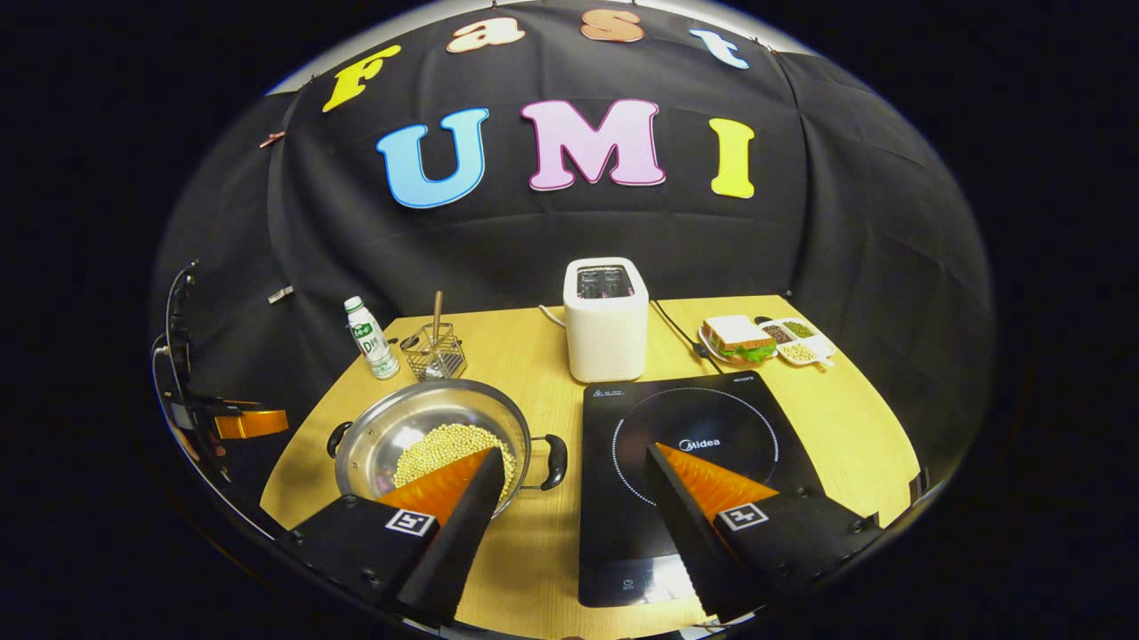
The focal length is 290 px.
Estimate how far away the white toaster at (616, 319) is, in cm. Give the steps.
Physical size ≈ 12.4 cm
Edge pixels: (563, 321), (647, 318)
Apparent size = √((647 - 563)² + (321 - 318)²) = 84 px
Depth = focal length × physical size / apparent size = 290 × 12.4 / 84 = 42.8 cm
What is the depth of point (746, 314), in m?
0.625
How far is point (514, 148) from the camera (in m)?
0.601
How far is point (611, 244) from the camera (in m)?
0.777
